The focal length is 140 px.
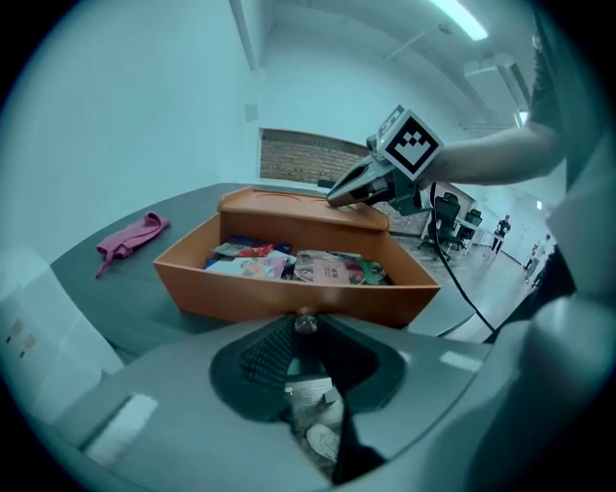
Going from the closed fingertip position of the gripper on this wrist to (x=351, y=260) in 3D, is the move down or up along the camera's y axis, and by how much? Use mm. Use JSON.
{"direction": "up", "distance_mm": 33}

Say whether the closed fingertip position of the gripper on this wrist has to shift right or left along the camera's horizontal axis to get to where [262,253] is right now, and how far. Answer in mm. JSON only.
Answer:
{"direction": "left", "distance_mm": 56}

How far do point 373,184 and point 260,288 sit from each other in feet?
0.640

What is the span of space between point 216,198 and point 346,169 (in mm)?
1803

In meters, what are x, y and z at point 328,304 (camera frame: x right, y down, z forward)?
(0.020, 0.047, 0.107)

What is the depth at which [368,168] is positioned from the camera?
200mm

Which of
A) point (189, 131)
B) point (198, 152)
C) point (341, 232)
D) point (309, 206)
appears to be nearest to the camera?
point (341, 232)

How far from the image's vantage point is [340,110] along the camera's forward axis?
1366 millimetres

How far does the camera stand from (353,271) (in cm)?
15.1

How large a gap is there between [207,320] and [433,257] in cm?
272.4

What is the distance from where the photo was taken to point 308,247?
0.212 metres

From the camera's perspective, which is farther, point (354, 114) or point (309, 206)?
point (354, 114)

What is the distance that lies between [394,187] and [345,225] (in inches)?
3.63

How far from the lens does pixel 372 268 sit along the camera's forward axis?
6.14 inches

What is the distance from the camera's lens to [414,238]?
93.54 inches

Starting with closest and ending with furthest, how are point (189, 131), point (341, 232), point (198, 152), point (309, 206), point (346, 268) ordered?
point (346, 268) < point (341, 232) < point (309, 206) < point (189, 131) < point (198, 152)

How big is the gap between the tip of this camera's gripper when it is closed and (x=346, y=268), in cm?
6.3

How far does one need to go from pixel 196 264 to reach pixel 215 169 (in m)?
1.030

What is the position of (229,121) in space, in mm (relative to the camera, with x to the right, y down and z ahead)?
(-581, -967, 877)

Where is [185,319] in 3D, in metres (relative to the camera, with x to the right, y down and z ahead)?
(-0.106, 0.069, 0.101)

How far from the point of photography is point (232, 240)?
19.2 centimetres

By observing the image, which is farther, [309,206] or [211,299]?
[309,206]

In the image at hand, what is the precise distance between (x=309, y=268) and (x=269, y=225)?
3.30 inches

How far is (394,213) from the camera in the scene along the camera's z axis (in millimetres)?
2188

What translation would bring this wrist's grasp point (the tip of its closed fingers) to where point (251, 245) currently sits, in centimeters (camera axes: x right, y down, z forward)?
(-7.6, -5.1, 7.5)

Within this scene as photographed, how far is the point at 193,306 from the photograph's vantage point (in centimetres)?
11.1
